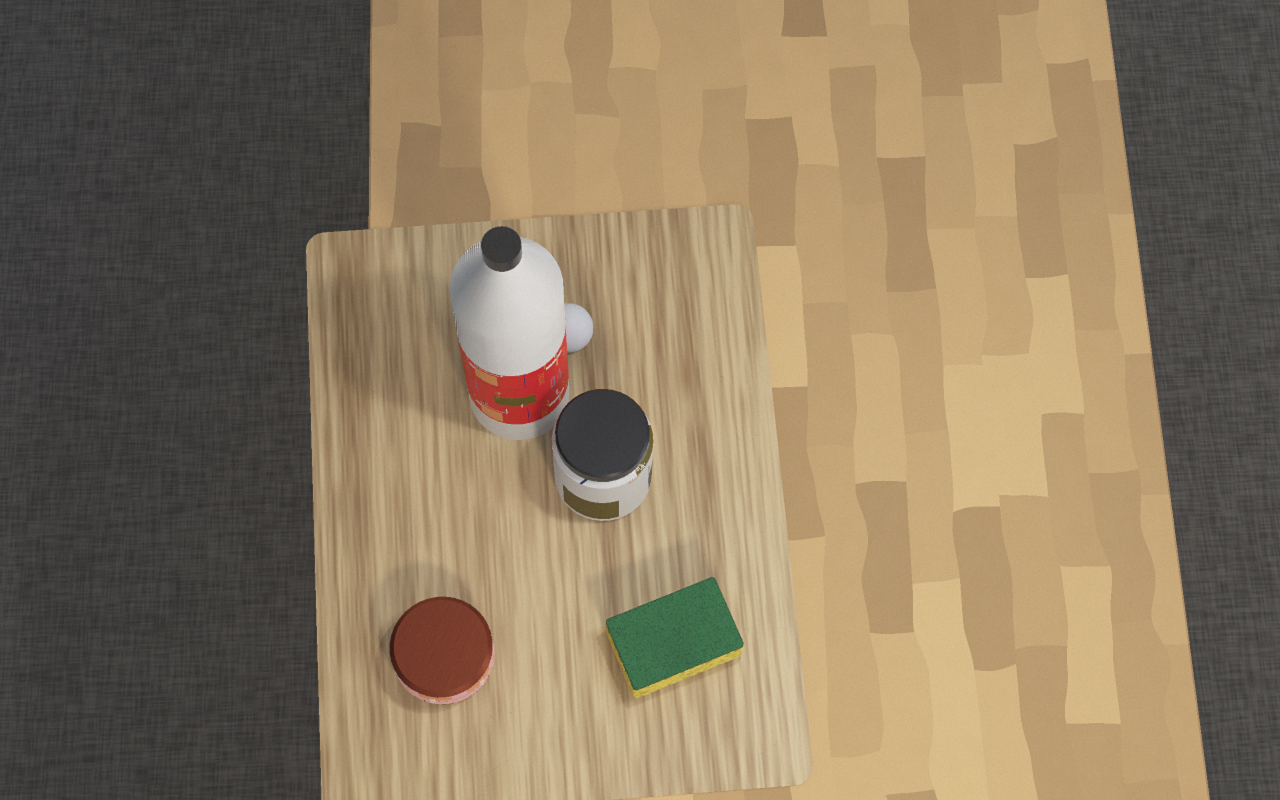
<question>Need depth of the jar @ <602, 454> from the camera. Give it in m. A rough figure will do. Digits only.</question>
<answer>1.7</answer>
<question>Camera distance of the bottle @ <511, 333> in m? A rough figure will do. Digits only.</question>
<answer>1.6</answer>
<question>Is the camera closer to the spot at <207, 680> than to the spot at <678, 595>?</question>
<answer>No.</answer>
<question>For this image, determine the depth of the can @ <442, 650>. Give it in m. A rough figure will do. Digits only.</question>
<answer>1.7</answer>
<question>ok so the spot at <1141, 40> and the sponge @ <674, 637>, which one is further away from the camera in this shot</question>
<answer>spot at <1141, 40></answer>
